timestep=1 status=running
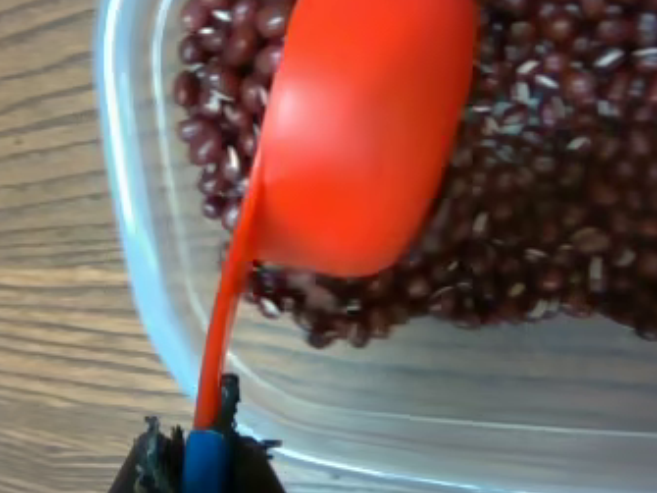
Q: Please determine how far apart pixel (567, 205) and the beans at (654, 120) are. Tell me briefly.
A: Somewhere around 24mm.
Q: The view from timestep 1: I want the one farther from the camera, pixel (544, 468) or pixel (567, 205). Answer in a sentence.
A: The farther one is pixel (544, 468).
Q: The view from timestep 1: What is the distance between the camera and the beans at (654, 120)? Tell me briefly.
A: About 146mm.
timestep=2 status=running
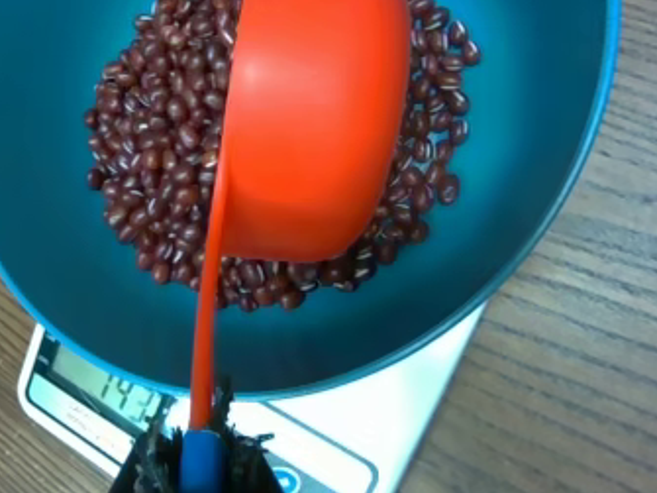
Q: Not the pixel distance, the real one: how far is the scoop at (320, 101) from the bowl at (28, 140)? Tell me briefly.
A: Straight line: 116mm.
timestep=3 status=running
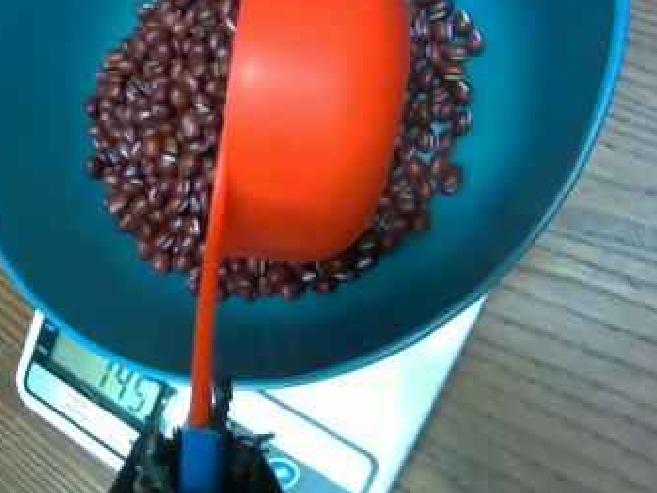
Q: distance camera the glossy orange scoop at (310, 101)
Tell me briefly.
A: Close to 113mm.
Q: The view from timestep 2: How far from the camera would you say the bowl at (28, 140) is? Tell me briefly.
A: Approximately 187mm.
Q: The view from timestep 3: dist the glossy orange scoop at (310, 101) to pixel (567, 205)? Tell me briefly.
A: Roughly 140mm.
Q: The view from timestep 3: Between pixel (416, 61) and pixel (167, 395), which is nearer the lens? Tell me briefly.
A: Should be pixel (416, 61).
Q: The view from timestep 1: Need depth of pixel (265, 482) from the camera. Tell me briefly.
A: Estimated at 75mm.
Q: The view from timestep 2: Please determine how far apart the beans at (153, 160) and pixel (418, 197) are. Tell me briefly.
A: About 80mm.
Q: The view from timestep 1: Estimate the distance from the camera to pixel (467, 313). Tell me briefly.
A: Around 154mm.
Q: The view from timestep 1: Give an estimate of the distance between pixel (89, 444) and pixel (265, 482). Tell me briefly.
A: ~181mm
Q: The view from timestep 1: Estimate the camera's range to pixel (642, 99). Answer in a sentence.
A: It's about 145mm away.
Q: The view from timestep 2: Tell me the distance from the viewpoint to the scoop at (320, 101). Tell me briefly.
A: Around 118mm.
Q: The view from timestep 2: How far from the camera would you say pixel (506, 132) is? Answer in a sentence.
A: The depth is 178mm.
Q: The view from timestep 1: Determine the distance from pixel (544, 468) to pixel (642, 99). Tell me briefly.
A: Straight line: 105mm.
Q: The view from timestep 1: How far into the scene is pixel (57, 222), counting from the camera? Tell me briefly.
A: Around 207mm.
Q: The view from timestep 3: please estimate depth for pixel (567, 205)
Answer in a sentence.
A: It's 227mm away.
